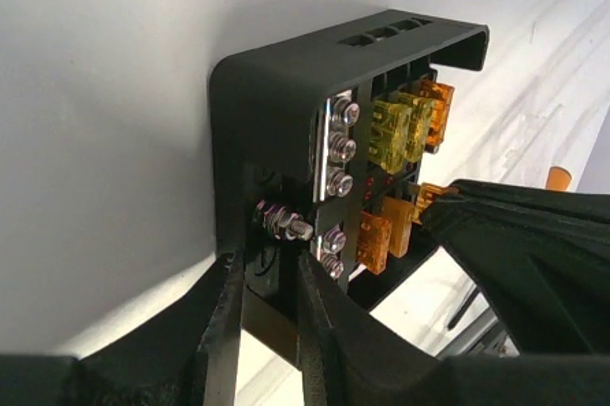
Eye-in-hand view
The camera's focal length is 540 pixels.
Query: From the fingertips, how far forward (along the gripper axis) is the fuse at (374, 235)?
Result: 0.009 m
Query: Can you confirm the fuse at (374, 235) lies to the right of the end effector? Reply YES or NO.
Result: YES
